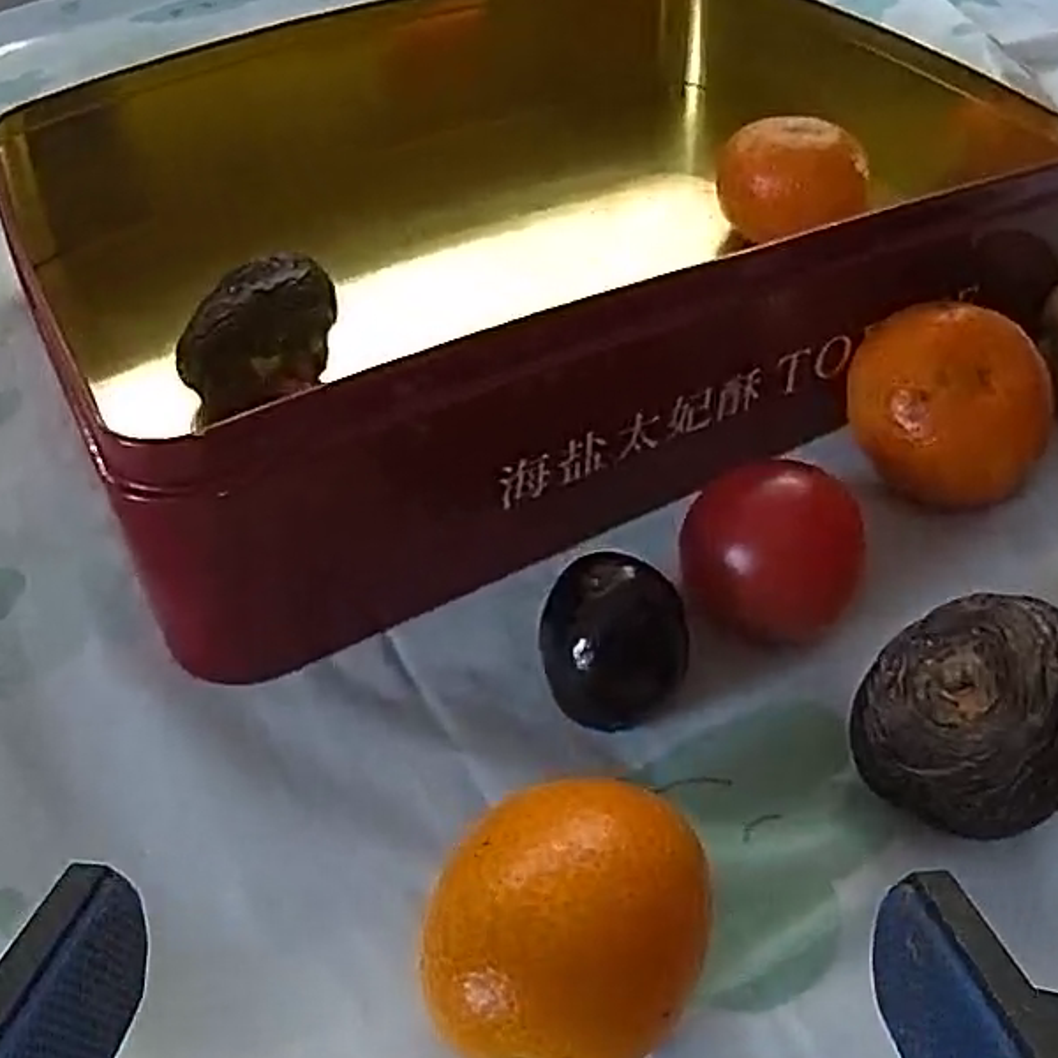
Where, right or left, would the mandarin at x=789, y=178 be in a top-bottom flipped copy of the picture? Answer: right
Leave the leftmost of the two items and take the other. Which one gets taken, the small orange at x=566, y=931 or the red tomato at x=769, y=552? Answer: the red tomato
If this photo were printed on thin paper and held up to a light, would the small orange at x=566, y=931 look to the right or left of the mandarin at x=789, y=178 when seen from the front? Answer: left
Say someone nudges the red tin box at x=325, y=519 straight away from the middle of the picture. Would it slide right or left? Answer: left
